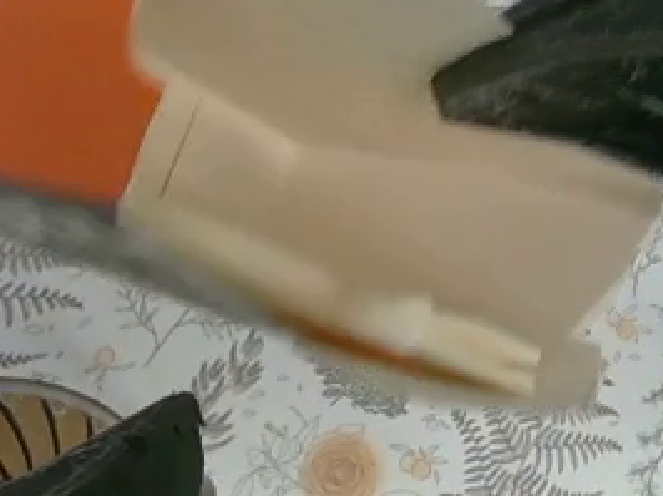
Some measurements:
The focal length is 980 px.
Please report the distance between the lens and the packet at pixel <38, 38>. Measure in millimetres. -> 158 millimetres.
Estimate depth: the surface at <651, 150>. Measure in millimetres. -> 183 millimetres.
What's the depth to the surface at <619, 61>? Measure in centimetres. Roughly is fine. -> 16 centimetres.
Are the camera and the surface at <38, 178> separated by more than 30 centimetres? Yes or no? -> No.
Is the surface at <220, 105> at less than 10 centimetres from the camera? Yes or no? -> No.
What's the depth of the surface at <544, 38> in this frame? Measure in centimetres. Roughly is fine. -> 17 centimetres.
